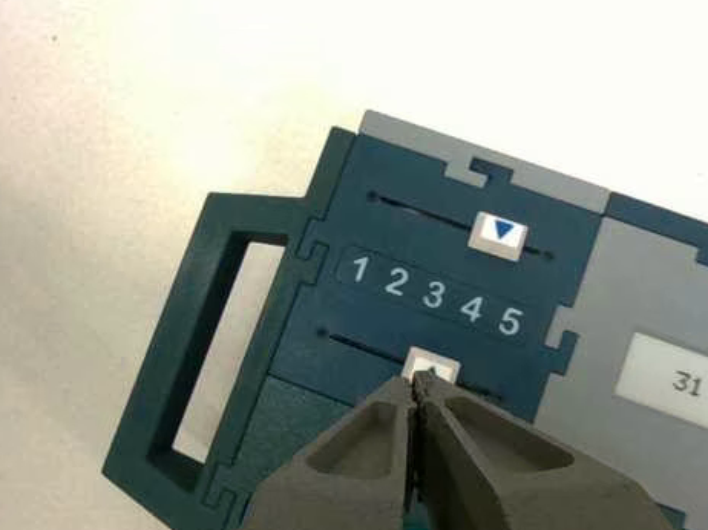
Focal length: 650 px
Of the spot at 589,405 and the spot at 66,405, the spot at 66,405 is lower.
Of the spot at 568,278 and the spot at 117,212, the spot at 117,212 is lower.
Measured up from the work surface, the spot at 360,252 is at 0.086 meters.
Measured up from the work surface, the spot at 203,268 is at 0.086 meters.
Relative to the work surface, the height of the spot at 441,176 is 0.086 meters.
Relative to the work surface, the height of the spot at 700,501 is 0.085 meters.
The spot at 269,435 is 0.086 meters above the work surface.
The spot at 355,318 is 0.086 meters above the work surface.
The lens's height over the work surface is 0.330 meters.
